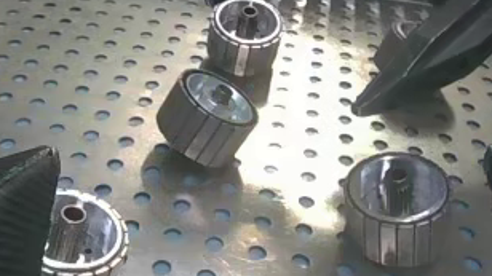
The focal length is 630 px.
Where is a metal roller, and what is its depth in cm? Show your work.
Pixel: (205, 118)
Endpoints: (170, 94), (241, 142)
Span in pixels = √((241 − 170)² + (142 − 94)²) = 86 px
Actual span ≈ 3.3 cm
Depth = focal length × actual span ÷ span in pixels = 630 × 3.3 ÷ 86 = 24.2 cm
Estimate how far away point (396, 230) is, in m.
0.205
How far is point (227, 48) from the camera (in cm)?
29.2
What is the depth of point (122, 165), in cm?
24.6
